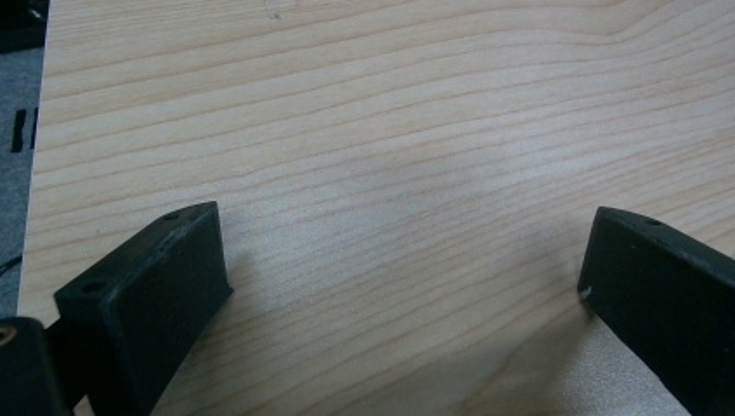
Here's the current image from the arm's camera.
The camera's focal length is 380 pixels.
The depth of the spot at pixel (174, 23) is 139 mm.
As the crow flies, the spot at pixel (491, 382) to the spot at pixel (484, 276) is 26 mm.
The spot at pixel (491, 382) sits 89 mm from the camera.
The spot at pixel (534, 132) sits 121 mm from the camera.
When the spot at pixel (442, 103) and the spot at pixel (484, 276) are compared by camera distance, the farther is the spot at pixel (442, 103).
